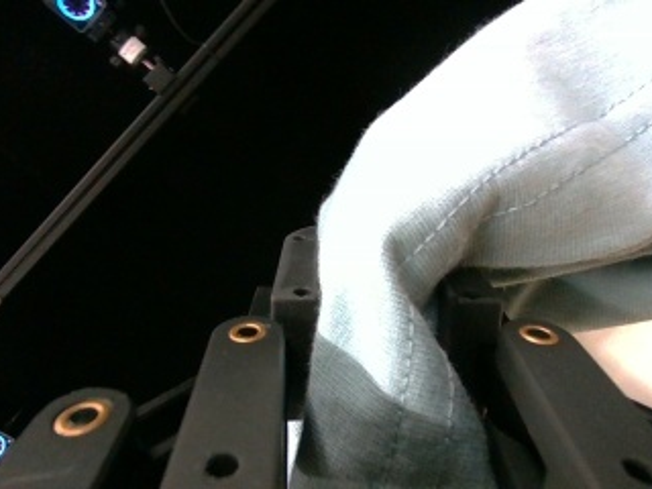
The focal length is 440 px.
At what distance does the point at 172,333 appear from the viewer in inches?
37.81

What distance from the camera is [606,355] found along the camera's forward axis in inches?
10.67

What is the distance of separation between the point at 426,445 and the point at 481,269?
3.9cm

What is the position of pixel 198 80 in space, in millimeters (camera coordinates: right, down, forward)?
(-223, -287, 770)

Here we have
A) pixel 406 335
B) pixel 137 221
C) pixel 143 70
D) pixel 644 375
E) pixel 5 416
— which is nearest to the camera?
pixel 406 335

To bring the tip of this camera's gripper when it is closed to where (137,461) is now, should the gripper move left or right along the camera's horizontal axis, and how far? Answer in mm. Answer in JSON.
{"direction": "left", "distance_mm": 33}

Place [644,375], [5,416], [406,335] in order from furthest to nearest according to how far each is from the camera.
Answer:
1. [5,416]
2. [644,375]
3. [406,335]

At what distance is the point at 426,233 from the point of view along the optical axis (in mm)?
76

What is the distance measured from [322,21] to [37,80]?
509 mm

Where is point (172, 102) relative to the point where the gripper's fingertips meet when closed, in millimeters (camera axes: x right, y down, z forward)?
(-278, -256, 662)

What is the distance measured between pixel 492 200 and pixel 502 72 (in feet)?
0.079

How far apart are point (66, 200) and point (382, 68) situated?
637 millimetres

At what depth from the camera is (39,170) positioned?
808mm

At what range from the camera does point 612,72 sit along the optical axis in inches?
3.18

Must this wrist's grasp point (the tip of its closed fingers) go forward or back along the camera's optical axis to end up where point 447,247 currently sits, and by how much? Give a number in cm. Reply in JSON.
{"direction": "back", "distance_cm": 3.5}

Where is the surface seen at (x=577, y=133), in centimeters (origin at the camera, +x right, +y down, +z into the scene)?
(4.5, -2.0, 7.8)

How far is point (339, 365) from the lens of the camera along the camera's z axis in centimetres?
7.2

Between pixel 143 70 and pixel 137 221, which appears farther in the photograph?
pixel 137 221

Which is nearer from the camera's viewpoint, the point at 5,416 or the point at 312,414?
the point at 312,414

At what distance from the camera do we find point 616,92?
0.081 metres

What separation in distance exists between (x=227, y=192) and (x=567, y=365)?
841 mm

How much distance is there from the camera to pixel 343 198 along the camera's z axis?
0.294ft

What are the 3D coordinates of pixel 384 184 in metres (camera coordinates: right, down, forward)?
(0.011, -0.011, 0.083)

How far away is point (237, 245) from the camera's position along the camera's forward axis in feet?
2.998

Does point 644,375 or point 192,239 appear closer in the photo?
point 644,375

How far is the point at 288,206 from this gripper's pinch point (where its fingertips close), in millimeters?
800
